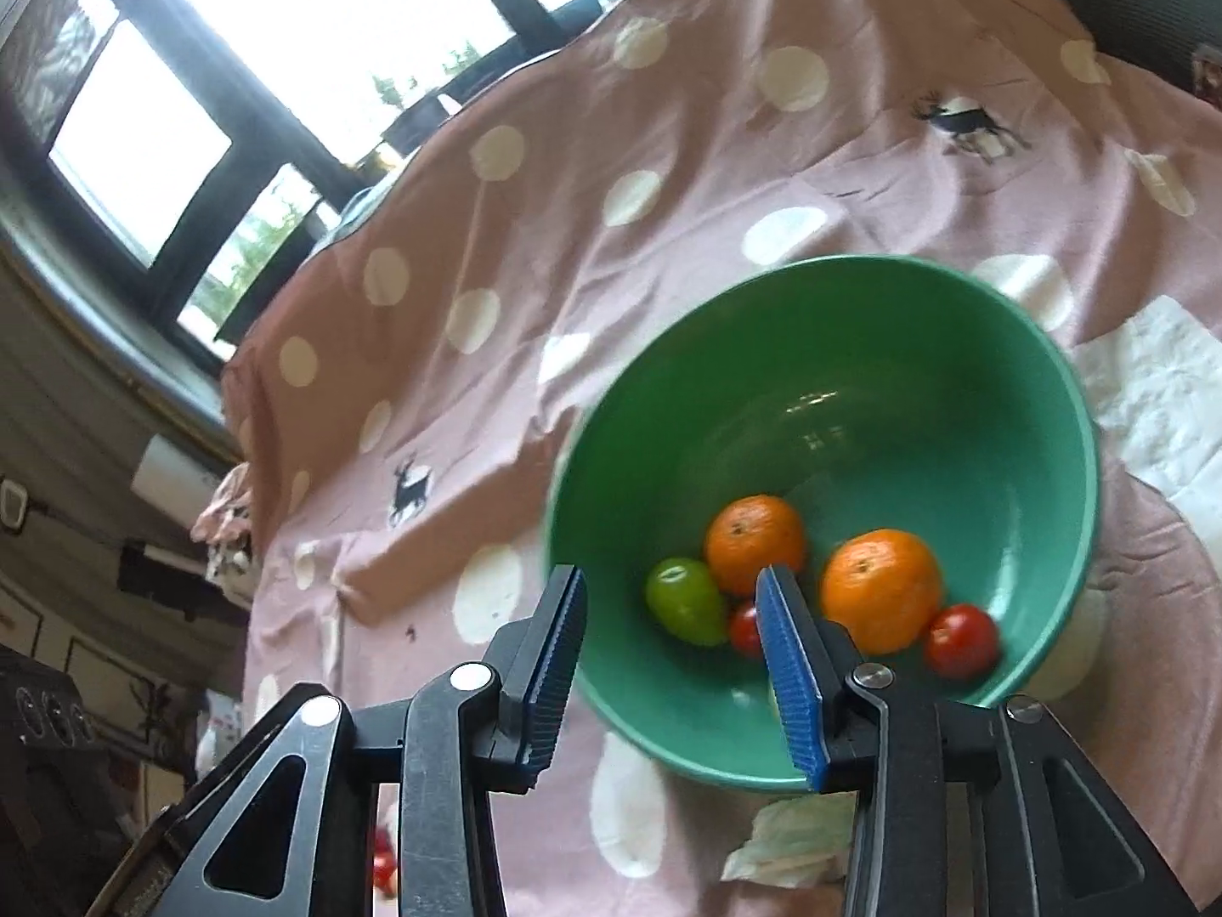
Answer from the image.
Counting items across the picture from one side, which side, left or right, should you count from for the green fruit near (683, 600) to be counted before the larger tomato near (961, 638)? left
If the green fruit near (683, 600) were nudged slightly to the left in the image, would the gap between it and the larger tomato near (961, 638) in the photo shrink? no
